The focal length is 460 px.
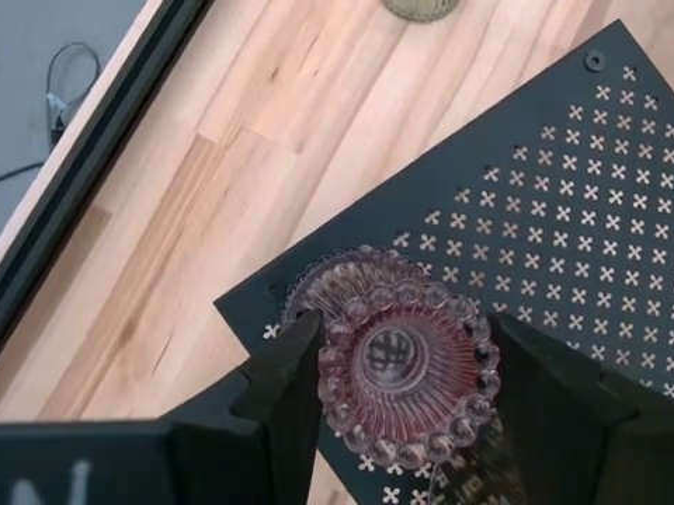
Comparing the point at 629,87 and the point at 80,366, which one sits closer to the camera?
the point at 629,87

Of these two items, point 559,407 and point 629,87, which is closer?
point 559,407

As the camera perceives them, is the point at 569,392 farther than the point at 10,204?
No

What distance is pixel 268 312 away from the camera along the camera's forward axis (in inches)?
7.20

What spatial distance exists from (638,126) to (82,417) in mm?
364

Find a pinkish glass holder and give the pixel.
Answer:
(405, 368)

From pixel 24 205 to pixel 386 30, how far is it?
0.911ft

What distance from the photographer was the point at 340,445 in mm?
179

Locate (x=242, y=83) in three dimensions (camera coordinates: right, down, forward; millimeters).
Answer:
(-67, -121, 331)

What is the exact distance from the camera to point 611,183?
0.617 ft

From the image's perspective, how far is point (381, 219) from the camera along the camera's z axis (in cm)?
18.6

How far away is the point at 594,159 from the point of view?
189 mm

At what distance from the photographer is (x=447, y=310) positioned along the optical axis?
0.092 m

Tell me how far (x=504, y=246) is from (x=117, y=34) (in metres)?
1.279

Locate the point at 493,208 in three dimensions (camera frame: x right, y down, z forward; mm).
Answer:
(66, -18, 186)

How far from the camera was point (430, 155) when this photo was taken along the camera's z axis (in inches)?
7.39

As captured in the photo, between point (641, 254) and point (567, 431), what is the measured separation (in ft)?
0.510

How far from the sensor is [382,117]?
0.331m
